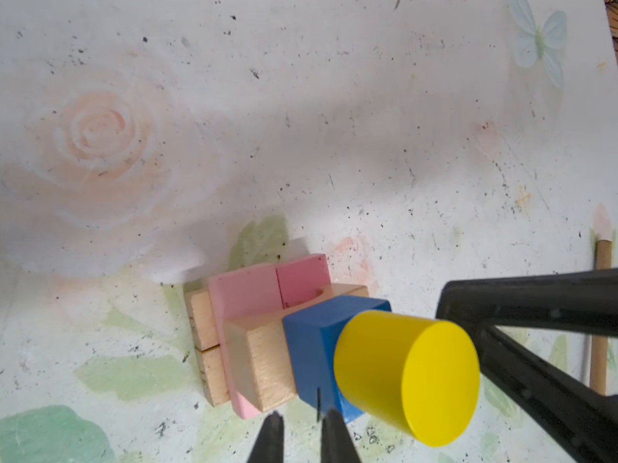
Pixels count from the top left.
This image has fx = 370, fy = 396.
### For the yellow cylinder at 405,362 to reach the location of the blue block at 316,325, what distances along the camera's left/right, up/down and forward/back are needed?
21mm to the left, 2mm up, 28mm forward

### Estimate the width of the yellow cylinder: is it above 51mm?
no

